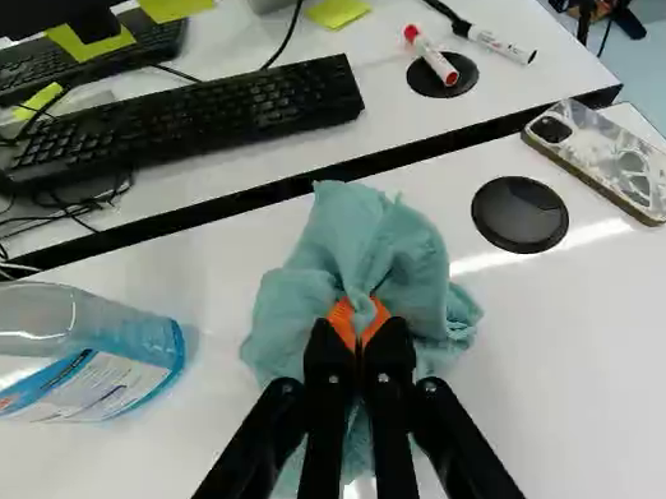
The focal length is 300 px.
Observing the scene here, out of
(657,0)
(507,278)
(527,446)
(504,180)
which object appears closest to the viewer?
(527,446)

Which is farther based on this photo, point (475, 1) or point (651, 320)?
point (475, 1)

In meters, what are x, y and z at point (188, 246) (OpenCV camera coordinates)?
(-0.154, -0.003, 0.339)

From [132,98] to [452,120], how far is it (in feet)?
1.37

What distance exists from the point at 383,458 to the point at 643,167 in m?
0.38

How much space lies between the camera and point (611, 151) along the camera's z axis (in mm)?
291

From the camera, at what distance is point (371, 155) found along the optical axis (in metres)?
0.35

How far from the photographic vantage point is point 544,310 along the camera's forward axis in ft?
0.80

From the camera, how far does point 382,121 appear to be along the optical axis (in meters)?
0.37

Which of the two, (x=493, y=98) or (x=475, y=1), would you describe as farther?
(x=475, y=1)

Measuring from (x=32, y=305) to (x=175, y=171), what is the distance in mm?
244

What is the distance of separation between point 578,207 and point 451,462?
29.6 centimetres

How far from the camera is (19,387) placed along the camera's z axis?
6.89 inches

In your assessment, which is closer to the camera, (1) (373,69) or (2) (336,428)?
(2) (336,428)

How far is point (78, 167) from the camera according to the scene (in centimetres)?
37.3

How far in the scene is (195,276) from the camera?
12.58 inches

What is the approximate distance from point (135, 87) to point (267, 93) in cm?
23.8

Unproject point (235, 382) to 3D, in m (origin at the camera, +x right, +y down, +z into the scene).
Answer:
(-0.082, 0.113, 0.264)

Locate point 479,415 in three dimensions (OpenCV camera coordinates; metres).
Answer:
(0.111, 0.126, 0.220)

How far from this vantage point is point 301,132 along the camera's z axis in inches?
15.09

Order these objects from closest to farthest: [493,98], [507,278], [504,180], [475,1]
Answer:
[507,278] → [504,180] → [493,98] → [475,1]

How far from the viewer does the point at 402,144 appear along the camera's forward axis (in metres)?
0.35

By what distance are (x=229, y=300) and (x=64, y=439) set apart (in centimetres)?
17.3
